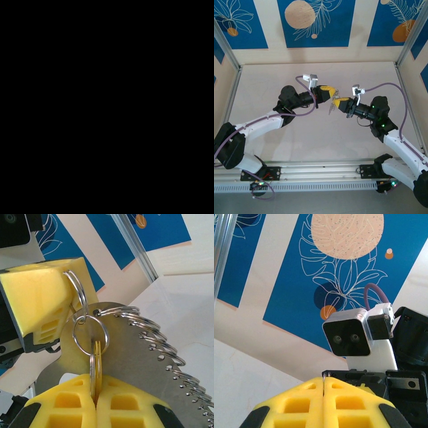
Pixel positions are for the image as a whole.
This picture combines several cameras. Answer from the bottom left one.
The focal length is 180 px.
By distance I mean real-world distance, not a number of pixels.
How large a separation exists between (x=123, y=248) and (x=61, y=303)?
0.837 meters

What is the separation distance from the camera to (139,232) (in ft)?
2.595

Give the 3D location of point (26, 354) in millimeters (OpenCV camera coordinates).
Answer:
(-350, 146, 732)

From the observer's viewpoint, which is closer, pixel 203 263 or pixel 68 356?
pixel 68 356

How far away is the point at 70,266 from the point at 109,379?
0.057 metres

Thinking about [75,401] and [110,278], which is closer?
[75,401]

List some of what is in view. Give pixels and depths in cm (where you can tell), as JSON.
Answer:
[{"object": "ringed metal plate", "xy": [140, 361], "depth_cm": 9.5}, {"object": "keyring", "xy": [82, 293]}, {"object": "keys", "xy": [95, 364]}]

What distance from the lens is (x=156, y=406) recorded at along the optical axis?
0.063m

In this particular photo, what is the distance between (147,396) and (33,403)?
43 mm

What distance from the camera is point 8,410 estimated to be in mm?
418

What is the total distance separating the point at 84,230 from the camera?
74.7 cm

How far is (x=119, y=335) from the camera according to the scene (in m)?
0.090

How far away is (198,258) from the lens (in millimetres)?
660

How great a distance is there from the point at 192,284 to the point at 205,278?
45mm

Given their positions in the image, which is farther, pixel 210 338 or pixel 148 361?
pixel 210 338

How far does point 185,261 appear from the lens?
71.6 centimetres

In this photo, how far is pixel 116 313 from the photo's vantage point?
0.288ft

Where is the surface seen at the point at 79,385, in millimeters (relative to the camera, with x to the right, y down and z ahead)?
(-12, 29, 79)
